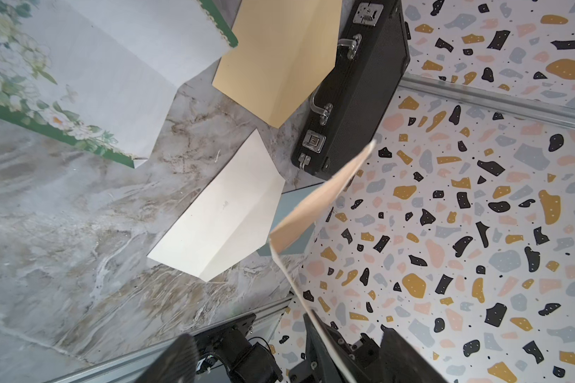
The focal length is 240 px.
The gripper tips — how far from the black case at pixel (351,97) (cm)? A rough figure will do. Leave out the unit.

38

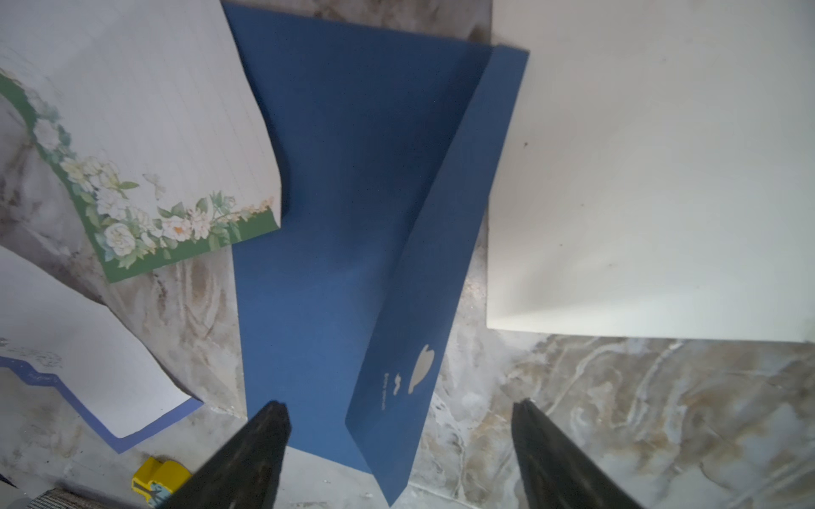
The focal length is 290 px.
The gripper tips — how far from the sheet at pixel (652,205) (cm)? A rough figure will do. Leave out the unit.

11

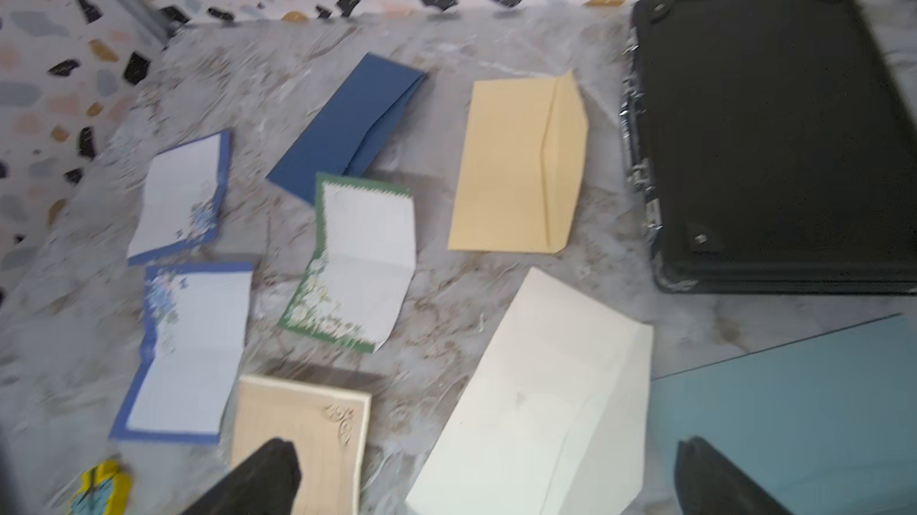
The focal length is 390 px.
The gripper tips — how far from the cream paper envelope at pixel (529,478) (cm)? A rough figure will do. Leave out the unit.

26

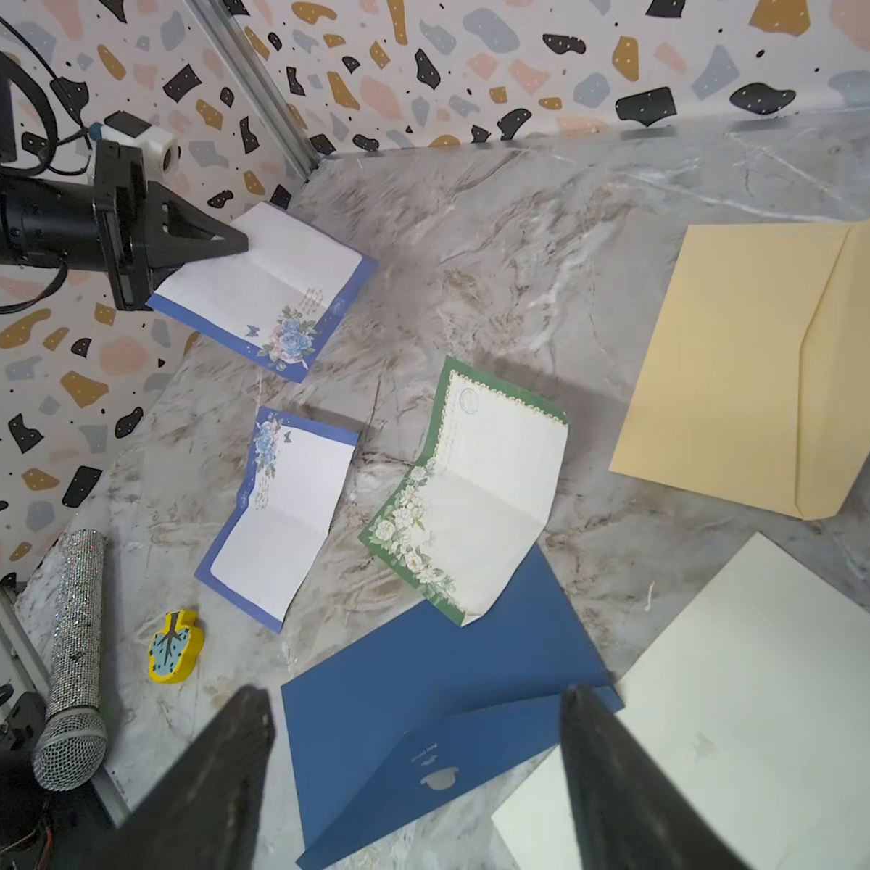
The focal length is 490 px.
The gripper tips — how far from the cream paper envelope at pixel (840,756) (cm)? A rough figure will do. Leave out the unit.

26

